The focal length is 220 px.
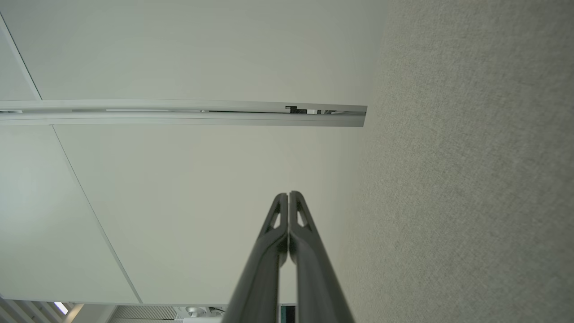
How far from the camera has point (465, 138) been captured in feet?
0.518

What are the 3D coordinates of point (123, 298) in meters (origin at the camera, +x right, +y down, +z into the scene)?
(-0.803, 0.596, 1.048)

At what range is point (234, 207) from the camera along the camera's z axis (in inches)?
32.68

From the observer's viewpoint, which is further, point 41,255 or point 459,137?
point 41,255

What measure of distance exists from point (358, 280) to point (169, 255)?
86.9cm

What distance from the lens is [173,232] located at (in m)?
0.881

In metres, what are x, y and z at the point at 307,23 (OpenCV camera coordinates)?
(0.053, -0.403, 0.573)

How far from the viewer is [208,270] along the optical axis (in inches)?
38.45

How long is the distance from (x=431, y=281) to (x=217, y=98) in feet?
2.197

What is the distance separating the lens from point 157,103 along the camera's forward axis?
67.0 cm

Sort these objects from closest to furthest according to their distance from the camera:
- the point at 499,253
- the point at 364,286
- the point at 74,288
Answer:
1. the point at 499,253
2. the point at 364,286
3. the point at 74,288

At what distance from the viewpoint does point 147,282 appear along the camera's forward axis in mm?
1012

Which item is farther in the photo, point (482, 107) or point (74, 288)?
point (74, 288)

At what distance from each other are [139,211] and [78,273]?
0.523m

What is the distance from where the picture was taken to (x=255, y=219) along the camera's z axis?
85.5 cm

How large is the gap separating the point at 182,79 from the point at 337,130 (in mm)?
488

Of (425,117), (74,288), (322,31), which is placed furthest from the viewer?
(74,288)

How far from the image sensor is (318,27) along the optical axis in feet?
1.896

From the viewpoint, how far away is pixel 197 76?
63.7 cm

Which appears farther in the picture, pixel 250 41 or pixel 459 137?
pixel 250 41

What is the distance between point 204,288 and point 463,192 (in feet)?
3.719

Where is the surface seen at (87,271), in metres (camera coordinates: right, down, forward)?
(-0.909, 0.431, 0.967)
